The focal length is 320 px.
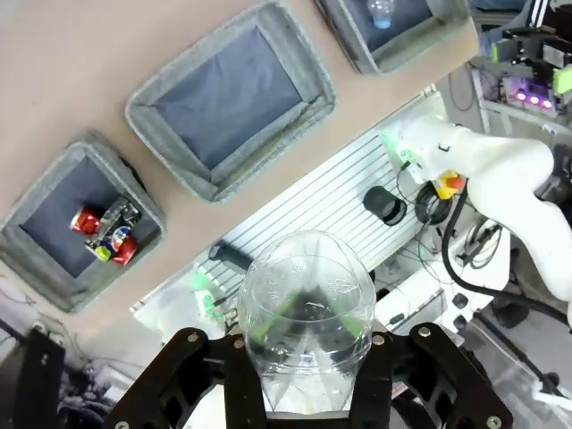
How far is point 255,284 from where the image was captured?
120mm

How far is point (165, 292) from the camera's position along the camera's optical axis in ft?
2.618

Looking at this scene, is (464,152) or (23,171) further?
(464,152)

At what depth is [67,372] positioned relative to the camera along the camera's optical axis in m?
1.638

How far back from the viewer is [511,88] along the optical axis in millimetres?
1817

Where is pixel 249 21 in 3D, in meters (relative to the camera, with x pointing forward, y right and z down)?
(0.454, -0.062, -0.320)

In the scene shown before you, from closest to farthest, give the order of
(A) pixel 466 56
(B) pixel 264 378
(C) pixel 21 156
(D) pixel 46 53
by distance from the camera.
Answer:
(B) pixel 264 378
(D) pixel 46 53
(C) pixel 21 156
(A) pixel 466 56

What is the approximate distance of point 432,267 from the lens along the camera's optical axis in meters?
0.986

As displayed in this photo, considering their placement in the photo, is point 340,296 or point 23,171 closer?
point 340,296

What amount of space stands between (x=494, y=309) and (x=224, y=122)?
2391 millimetres

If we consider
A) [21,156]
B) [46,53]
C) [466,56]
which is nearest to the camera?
[46,53]

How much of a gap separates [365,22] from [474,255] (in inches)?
33.64

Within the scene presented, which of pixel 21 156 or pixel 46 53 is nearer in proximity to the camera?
pixel 46 53

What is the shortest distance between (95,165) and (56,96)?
140mm

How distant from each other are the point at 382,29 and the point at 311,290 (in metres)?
0.603

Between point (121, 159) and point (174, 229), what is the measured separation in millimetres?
172

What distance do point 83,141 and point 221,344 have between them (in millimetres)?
423

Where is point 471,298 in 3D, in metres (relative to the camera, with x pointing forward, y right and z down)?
(1.168, 0.758, 0.325)

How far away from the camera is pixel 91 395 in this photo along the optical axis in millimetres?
1785

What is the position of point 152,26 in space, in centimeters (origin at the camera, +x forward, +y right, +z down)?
(41.7, -21.4, -30.4)

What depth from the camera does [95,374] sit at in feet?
5.659

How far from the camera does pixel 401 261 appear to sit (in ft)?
3.481

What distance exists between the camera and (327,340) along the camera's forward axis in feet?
0.327
